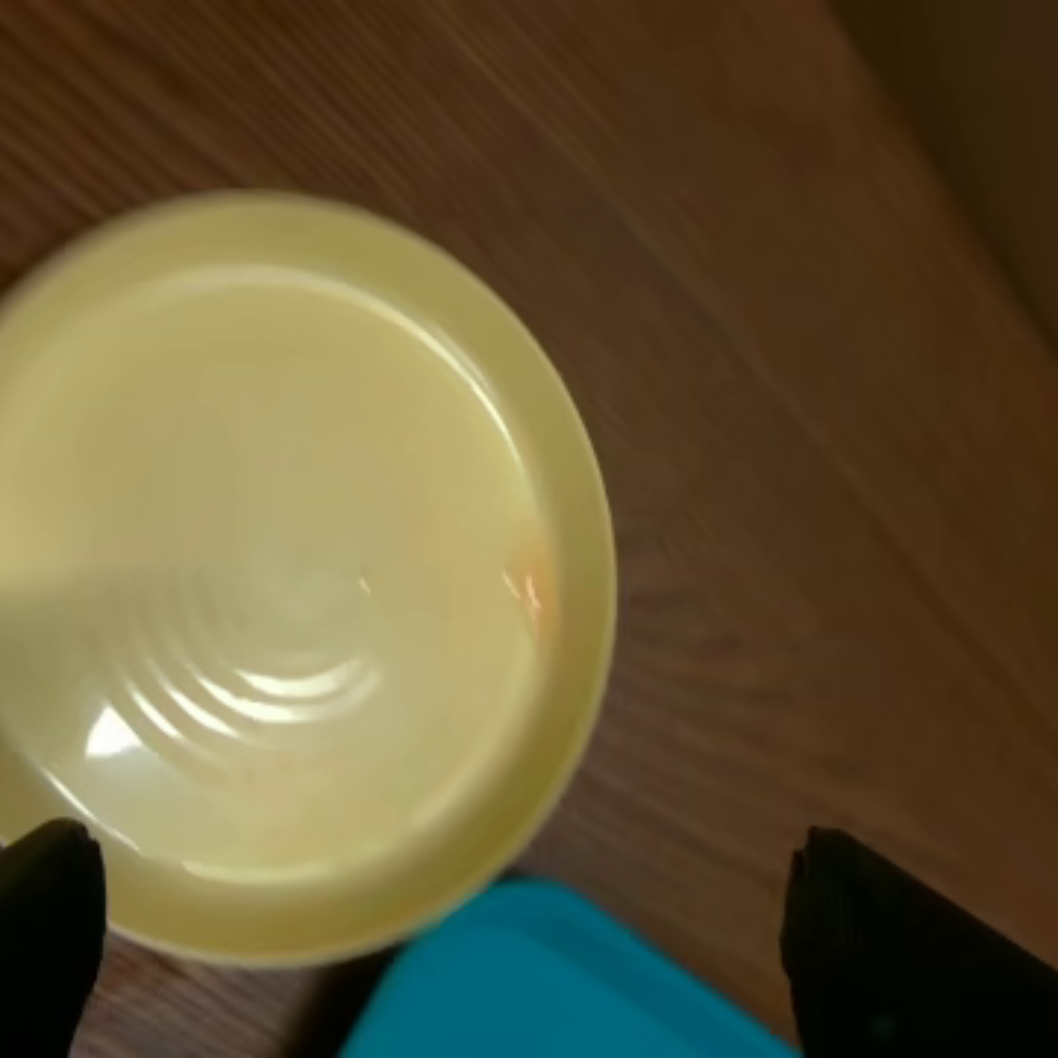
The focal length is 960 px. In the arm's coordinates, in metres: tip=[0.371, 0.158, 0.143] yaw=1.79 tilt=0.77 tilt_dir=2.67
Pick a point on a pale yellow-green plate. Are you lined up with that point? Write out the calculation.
Pale yellow-green plate: at (260, 568)
Where the gripper would land if it went straight down: (97, 733)
Offset right in the image ≈ 0.038 m
Offset up in the image ≈ 0.041 m
Image right, in the arm's axes = (cos(yaw), sin(yaw)) = (cos(1.79), sin(1.79)) = (-0.217, 0.976)
Image up, in the arm's axes = (-sin(yaw), cos(yaw)) = (-0.976, -0.217)
Move = offset right × image right + offset up × image up = 0.038 × (-0.217, 0.976) + 0.041 × (-0.976, -0.217) = (-0.048, 0.028) m
Goal = tip + move = (0.371, 0.158) + (-0.048, 0.028) = (0.323, 0.186) m
Distance to move = √((-0.048)² + 0.028²) = 0.056 m
Lined up (within 0.02 m)? 0.056 ≥ 0.02, so no
